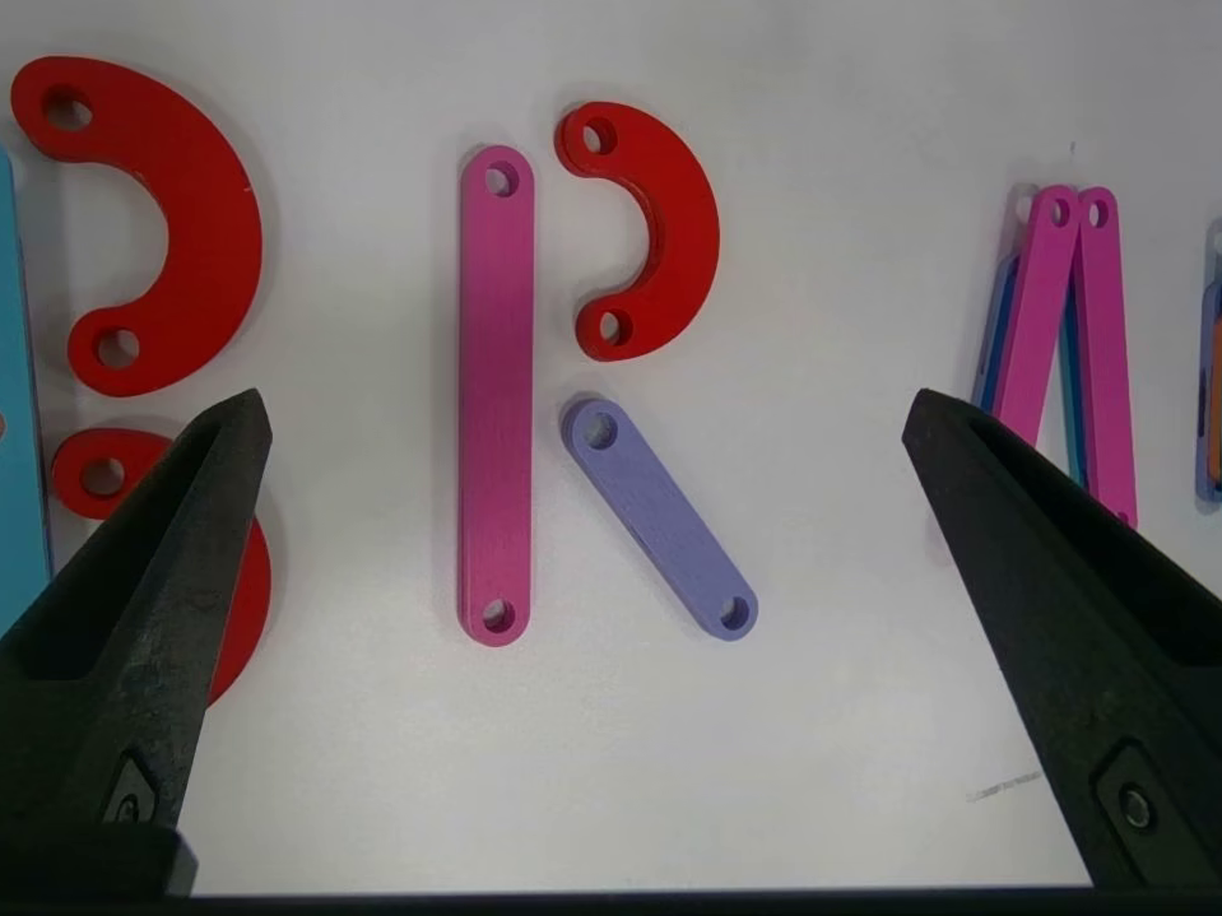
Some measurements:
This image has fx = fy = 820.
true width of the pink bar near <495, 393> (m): 0.019
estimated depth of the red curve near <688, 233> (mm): 230
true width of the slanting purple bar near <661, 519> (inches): 0.8
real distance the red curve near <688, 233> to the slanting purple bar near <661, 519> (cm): 8.1
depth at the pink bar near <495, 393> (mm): 213
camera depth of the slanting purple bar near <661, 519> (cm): 23.4
